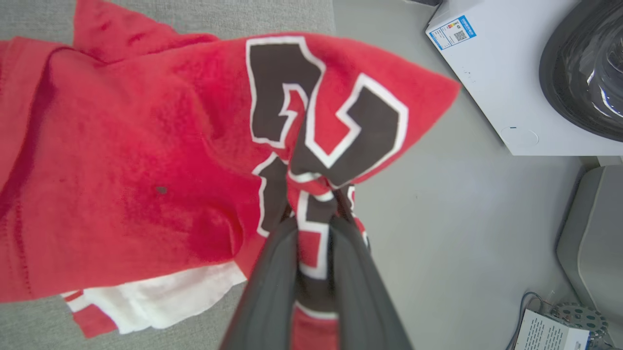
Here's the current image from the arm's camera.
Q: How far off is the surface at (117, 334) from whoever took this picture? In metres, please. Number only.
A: 0.15
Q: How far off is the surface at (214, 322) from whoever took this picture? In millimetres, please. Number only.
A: 176
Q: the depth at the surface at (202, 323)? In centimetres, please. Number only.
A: 17
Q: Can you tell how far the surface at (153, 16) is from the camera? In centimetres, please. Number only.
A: 15
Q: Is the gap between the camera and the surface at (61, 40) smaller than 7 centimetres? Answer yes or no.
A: No.
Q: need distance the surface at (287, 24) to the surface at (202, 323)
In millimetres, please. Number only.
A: 236
